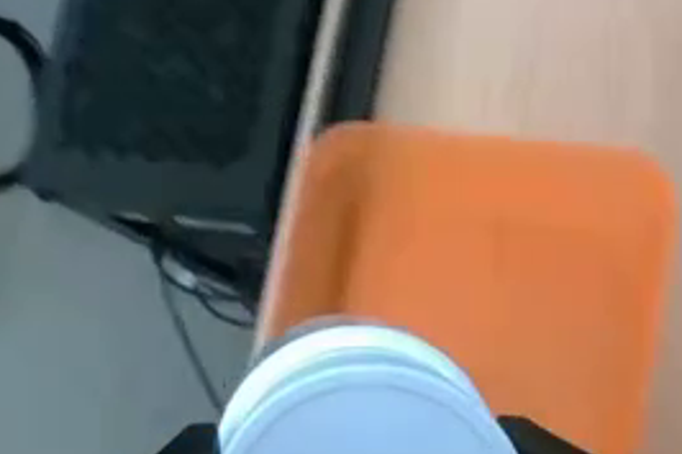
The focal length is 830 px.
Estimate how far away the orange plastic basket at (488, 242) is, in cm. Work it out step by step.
Real size ≈ 14.5 cm
Edge pixels: (284, 235), (657, 316)
Size in the image = √((657 - 284)² + (316 - 235)²) = 382 px
Distance from the camera = focal length · real size / size in the image = 830 · 14.5 / 382 = 31.5 cm
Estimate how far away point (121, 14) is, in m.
0.742
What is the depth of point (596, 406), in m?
0.320
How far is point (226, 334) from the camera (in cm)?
123.4
